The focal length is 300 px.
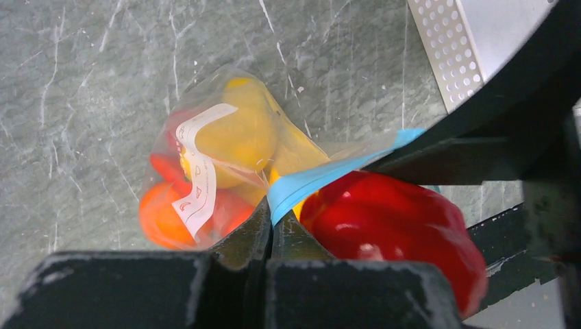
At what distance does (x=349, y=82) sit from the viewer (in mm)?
377

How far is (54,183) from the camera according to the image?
0.319m

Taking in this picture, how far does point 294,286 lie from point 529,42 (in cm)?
11.1

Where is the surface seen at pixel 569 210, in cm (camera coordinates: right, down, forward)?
(10.3, 1.6, 10.8)

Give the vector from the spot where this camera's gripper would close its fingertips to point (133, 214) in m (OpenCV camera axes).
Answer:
(-0.171, 0.037, 0.184)

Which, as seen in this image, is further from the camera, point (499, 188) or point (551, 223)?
point (499, 188)

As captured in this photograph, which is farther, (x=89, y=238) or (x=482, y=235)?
(x=482, y=235)

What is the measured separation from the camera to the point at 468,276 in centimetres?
12.9

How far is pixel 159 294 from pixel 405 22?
44.7cm

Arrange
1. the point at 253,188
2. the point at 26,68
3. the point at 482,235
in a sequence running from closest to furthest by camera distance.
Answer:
1. the point at 253,188
2. the point at 26,68
3. the point at 482,235

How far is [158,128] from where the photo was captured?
0.337 metres

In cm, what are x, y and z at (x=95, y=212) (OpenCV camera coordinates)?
(-21.7, 5.1, 32.7)

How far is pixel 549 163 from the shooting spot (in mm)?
121

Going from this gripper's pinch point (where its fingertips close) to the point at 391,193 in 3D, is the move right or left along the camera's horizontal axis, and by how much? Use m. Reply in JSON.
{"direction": "right", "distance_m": 0.056}

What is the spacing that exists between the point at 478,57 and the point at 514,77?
273 millimetres

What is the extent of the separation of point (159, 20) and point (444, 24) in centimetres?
33.2

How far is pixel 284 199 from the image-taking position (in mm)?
117

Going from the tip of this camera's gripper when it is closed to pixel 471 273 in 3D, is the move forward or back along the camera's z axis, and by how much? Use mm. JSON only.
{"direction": "back", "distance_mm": 19}

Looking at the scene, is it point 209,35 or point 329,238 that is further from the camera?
point 209,35

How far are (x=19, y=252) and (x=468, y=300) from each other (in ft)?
1.360

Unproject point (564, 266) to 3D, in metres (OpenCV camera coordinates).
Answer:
(0.115, 0.042, 0.122)

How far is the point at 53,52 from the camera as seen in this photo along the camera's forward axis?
0.317 metres

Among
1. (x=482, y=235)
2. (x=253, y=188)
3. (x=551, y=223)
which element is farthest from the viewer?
(x=482, y=235)

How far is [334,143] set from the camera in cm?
37.4

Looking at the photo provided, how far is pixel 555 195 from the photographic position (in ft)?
0.382

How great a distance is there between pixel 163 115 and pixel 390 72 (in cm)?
28.8

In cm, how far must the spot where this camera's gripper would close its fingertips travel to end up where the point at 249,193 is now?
9.2
